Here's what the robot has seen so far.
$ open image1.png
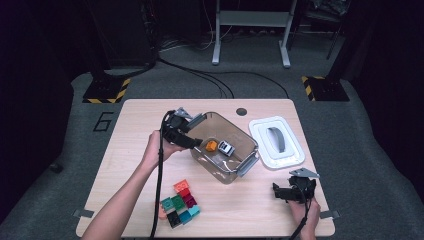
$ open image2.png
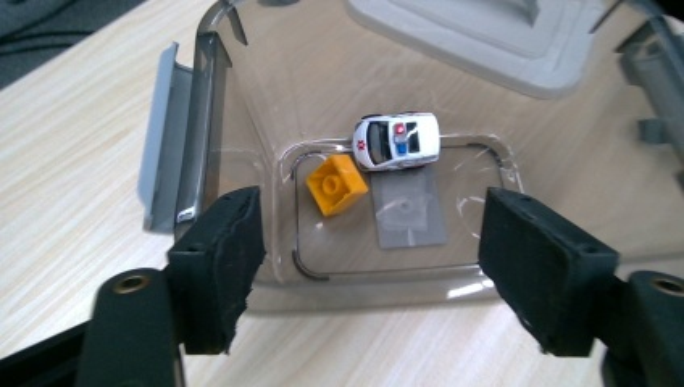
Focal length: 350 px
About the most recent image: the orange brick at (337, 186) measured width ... 38 millimetres
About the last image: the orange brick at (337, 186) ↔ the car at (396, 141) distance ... 52 millimetres
